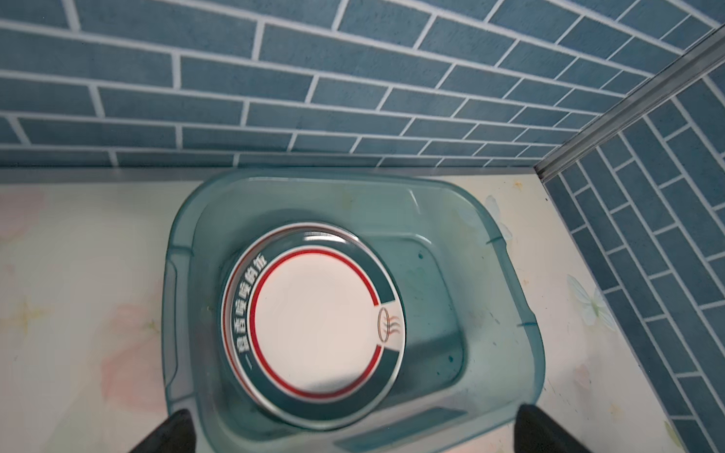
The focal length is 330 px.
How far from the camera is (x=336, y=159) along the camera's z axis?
466 mm

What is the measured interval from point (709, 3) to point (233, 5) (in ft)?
1.90

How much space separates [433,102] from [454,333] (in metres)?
0.28

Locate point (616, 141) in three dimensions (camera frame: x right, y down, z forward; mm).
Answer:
(479, -150, 625)

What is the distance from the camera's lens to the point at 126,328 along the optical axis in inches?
11.07

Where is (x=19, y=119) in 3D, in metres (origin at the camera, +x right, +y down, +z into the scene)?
(-0.291, -0.086, 0.271)

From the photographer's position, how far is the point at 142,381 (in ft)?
0.89

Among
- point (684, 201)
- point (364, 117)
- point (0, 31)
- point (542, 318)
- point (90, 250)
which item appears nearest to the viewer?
point (0, 31)

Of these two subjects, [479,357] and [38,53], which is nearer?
[38,53]

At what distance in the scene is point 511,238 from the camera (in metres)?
0.56

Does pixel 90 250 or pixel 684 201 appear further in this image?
pixel 684 201

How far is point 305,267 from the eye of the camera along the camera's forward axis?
354 mm

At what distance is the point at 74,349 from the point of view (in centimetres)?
26.0

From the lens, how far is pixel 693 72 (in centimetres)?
51.8

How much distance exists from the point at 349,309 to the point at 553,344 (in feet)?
1.12

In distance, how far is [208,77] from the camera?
0.29 metres

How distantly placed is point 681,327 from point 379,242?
55.9 centimetres
